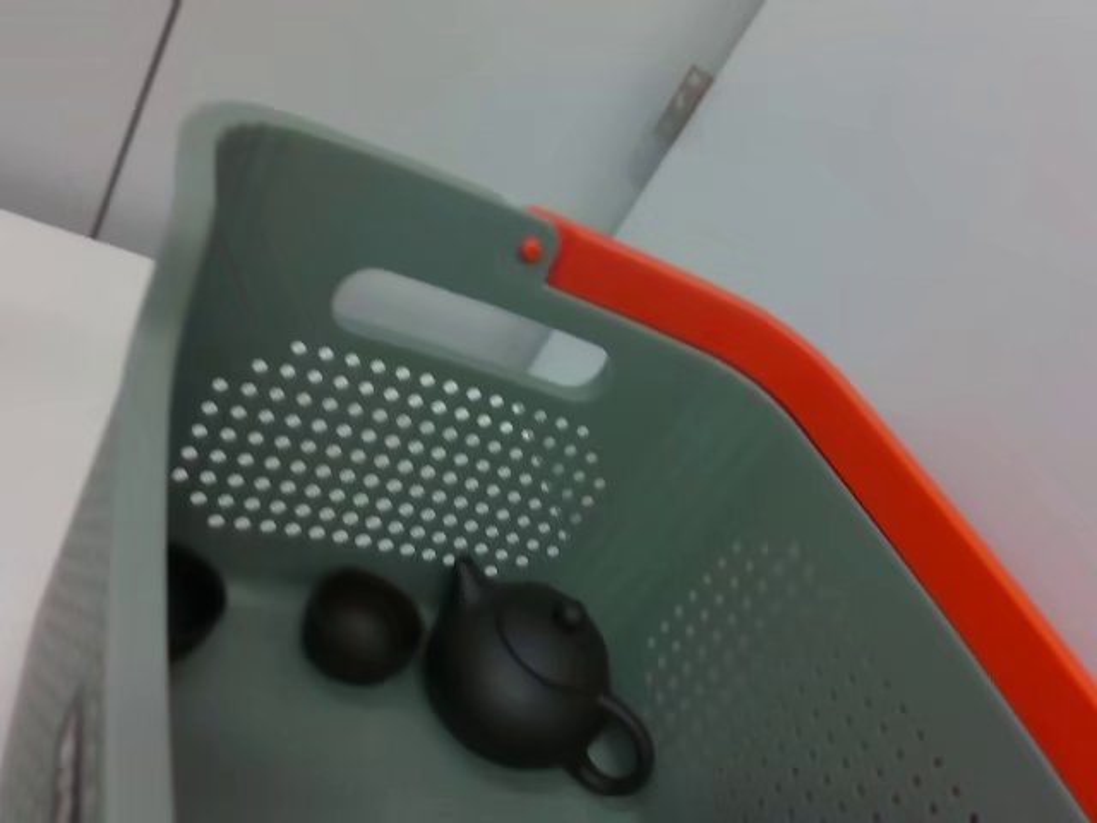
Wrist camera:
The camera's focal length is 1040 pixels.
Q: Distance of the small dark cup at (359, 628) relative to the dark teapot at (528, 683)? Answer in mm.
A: 72
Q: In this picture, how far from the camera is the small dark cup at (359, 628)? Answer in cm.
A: 41.7
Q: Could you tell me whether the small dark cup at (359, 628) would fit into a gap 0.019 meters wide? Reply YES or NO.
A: NO.
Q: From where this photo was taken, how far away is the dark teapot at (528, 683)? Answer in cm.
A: 40.6
